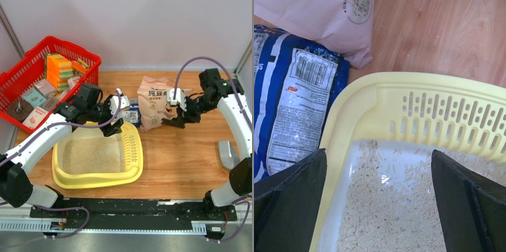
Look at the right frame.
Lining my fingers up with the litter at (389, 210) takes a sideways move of 1.5 cm right.
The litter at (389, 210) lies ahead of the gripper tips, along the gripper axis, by 3.2 cm.
